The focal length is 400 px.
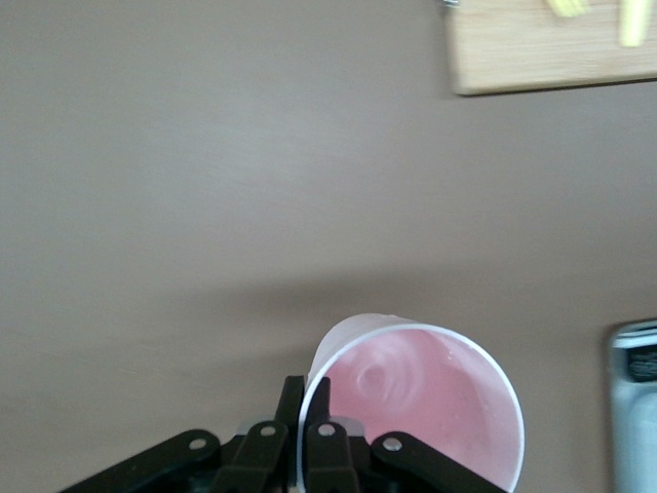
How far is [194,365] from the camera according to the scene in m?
0.316

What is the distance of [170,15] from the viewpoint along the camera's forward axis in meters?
0.288

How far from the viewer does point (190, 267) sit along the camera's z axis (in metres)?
0.308

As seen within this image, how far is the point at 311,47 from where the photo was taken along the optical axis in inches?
11.75

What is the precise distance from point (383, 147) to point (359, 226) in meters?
0.064

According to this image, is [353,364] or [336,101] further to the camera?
[336,101]

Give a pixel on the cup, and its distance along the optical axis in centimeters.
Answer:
(431,396), 20.4 centimeters

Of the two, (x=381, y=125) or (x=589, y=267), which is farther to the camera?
(x=589, y=267)

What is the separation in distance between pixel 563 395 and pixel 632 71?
27.2cm

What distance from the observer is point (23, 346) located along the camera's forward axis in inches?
11.93

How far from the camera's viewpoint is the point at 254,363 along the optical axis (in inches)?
12.61

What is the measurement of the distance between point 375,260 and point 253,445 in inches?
8.73

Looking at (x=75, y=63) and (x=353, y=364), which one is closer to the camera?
(x=353, y=364)

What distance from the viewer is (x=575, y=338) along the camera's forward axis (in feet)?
1.120

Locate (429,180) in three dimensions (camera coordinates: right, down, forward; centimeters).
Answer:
(7.8, -5.6, 31.7)

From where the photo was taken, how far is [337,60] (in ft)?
0.988

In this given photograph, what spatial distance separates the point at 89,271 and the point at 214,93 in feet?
0.541

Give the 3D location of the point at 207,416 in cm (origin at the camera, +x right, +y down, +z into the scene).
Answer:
(-10.1, 13.4, 32.2)
